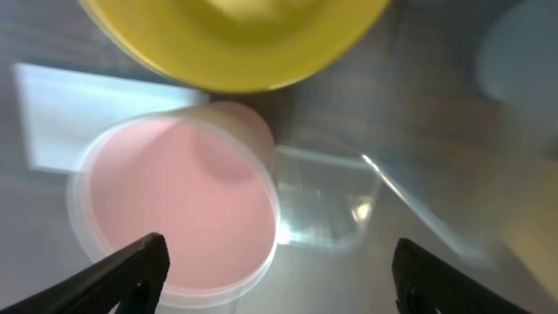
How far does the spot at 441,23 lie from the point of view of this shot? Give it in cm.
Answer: 15.8 centimetres.
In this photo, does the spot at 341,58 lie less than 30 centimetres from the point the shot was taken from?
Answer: Yes.
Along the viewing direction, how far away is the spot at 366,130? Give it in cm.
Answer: 18.2 centimetres.
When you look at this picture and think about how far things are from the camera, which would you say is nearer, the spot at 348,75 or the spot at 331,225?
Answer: The spot at 348,75.
